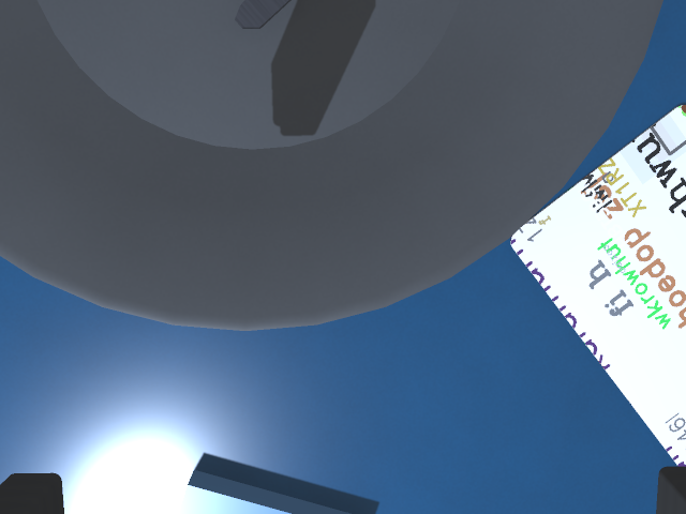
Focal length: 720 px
Prompt: The spot at pixel (79, 61) — depth in inches? Tell me briefly.
Response: Close to 6.4 in.

Prompt: The card at (683, 293) — depth in inches? Tell me briefly.
Response: Close to 7.0 in.

Prompt: The spot at pixel (46, 313) — depth in inches? Tell me briefly.
Response: Close to 7.0 in.

